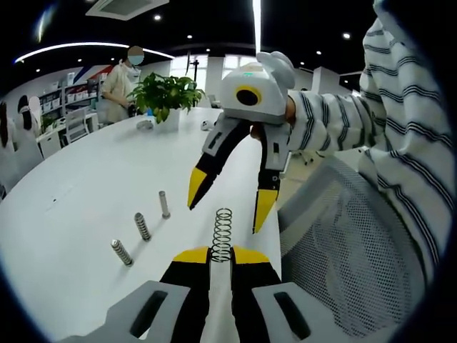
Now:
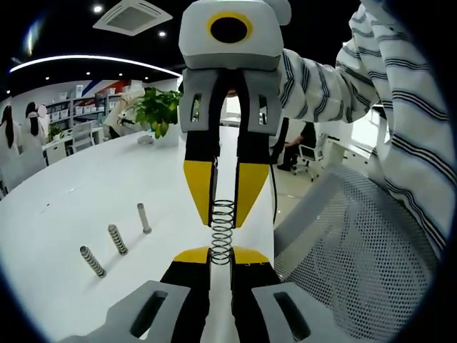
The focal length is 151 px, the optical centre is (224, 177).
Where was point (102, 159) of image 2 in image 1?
[103, 147]
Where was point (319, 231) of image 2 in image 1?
[317, 212]
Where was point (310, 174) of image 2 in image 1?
[304, 158]
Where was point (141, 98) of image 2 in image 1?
[139, 83]
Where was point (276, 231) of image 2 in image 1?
[280, 211]
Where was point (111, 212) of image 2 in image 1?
[125, 201]
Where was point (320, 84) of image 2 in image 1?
moved
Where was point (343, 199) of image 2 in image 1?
[337, 187]
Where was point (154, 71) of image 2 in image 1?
[148, 54]
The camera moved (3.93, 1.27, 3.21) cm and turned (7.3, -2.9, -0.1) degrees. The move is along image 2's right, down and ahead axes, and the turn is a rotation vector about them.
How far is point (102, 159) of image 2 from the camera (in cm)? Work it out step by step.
Match in image 1: (103, 147)
Lens distortion: too large to triangulate
Depth ≈ 54.9 cm
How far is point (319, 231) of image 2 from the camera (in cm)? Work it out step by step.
Match in image 1: (317, 212)
Lens distortion: too large to triangulate
Depth ≈ 19.4 cm
